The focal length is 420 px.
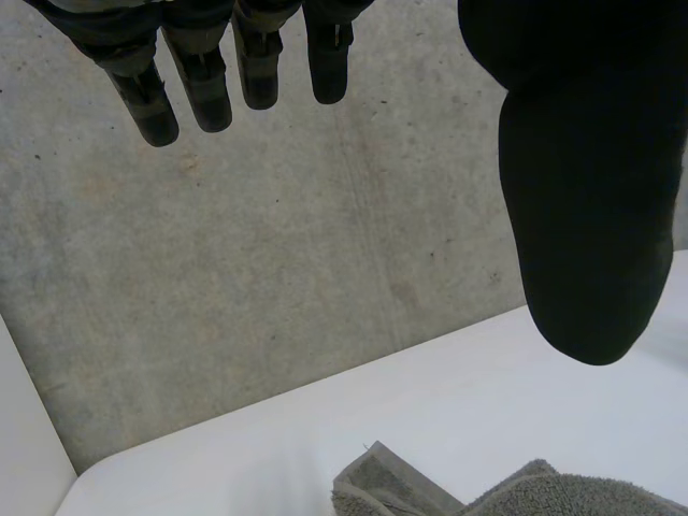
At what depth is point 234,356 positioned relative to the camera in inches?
27.65

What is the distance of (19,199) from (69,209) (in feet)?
0.208

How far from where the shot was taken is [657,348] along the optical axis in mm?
585

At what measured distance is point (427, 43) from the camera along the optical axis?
69.2 cm

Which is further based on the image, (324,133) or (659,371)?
(324,133)

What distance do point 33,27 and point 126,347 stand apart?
46.9 cm

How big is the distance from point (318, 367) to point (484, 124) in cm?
51.6

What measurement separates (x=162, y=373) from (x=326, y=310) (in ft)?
0.932

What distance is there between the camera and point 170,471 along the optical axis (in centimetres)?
60.5

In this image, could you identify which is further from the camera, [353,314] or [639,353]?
[353,314]

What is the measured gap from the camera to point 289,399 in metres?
0.703

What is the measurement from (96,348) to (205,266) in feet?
0.691

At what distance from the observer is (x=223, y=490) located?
0.545m

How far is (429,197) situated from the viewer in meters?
0.737

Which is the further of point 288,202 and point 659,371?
point 288,202

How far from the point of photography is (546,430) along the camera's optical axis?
1.627 feet

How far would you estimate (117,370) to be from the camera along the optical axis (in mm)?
663

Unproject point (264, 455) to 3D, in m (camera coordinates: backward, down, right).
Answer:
(-0.593, 0.274, -0.113)

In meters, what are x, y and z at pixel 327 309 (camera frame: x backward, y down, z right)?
(-0.726, 0.082, -0.030)

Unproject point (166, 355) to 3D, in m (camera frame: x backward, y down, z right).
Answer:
(-0.676, 0.151, -0.288)

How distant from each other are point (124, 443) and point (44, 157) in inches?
18.03
